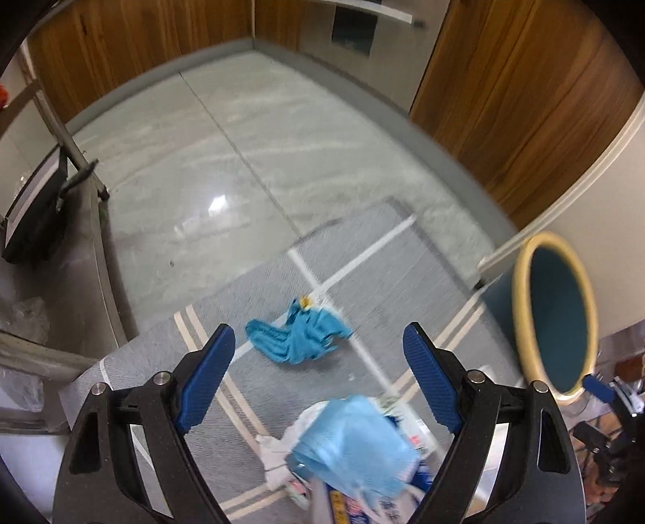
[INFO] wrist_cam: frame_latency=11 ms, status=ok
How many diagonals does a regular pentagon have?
A regular pentagon has five diagonals.
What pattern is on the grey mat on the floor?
Crossing pale stripes
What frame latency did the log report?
11 ms
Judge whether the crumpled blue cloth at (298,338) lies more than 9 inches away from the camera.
Nope
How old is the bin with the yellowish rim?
Can't tell from a photo
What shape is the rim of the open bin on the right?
A rounded oval
